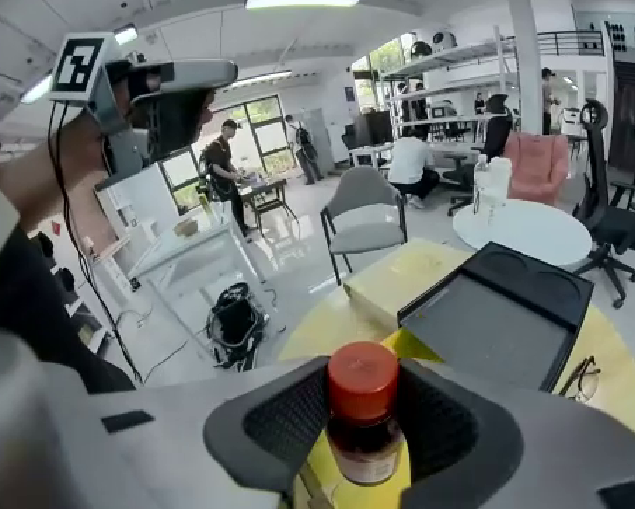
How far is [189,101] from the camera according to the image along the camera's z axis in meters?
0.185

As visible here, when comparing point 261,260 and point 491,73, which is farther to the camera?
point 491,73

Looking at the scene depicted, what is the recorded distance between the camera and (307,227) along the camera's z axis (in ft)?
9.790

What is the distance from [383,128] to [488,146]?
5.409ft

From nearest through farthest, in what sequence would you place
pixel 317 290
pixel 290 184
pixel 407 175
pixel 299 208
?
1. pixel 317 290
2. pixel 407 175
3. pixel 299 208
4. pixel 290 184

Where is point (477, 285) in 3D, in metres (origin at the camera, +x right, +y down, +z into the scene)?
(0.244, 0.049, 0.268)

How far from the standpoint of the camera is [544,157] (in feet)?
3.943

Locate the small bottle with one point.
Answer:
(365, 443)

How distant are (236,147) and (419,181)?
16.917ft

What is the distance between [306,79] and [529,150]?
567.1 centimetres

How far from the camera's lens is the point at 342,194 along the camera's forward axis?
1394 mm

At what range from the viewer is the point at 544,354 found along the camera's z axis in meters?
0.144

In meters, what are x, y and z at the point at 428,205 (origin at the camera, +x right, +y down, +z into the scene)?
(1.340, -0.618, 2.338)

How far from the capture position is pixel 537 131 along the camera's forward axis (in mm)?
1387

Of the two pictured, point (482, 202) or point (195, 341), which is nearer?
point (482, 202)

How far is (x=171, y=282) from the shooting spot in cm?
118.6

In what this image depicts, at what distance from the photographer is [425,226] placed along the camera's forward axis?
197.2 centimetres

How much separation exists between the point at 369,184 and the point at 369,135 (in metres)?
1.787
